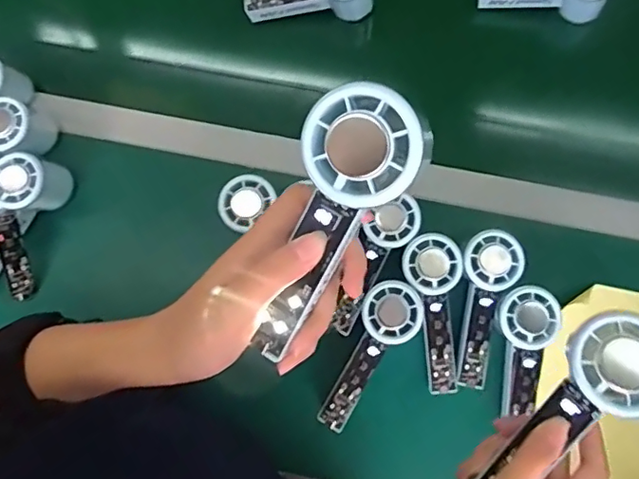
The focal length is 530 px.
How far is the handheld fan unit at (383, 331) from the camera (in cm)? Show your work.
Edge pixels: (414, 289), (317, 418)
Physical size ≈ 15.7 cm
Apparent size = √((414 − 317)² + (418 − 289)²) = 161 px
Distance = focal length × physical size / apparent size = 530 × 15.7 / 161 = 51.7 cm
